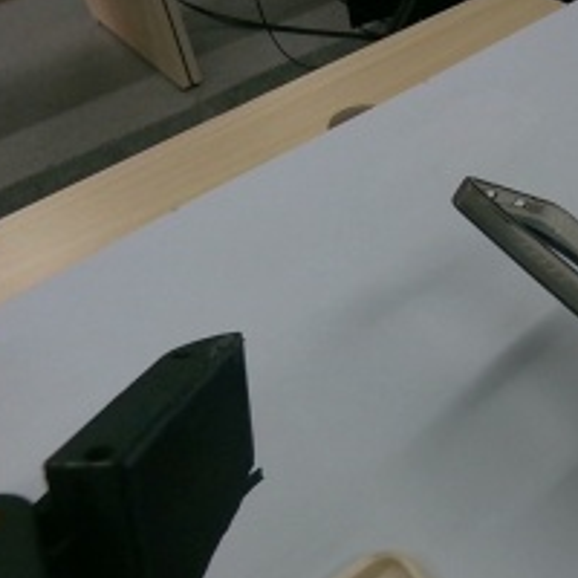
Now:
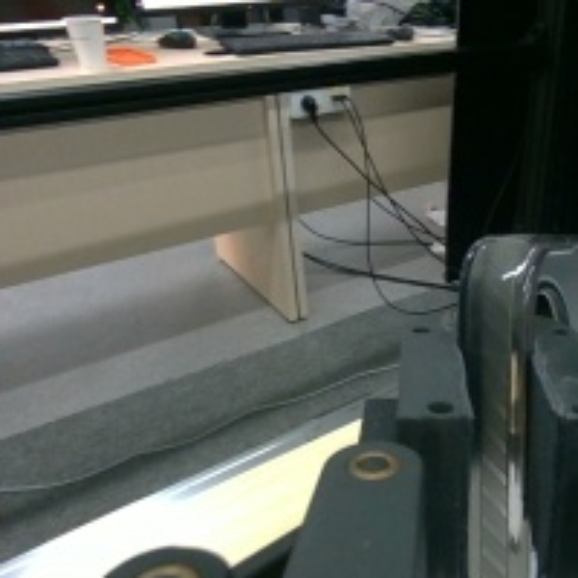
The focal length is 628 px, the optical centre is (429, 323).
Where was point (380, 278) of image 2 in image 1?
[281, 31]
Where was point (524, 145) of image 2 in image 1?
out of view
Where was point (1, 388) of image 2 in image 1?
out of view
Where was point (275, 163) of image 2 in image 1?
out of view
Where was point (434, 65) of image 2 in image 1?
out of view
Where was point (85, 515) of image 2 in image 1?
out of view
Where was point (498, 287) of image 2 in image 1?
moved
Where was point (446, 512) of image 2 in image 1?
on the gripper
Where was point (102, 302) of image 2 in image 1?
out of view
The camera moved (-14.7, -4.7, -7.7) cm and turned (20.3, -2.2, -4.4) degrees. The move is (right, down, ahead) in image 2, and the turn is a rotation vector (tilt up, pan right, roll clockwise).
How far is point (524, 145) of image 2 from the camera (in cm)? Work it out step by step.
Match in image 1: out of view, so can't triangulate
Depth by eye ~ 151.6 cm
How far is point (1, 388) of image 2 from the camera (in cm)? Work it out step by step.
Match in image 1: out of view, so can't triangulate
Depth by eye ~ 161.2 cm
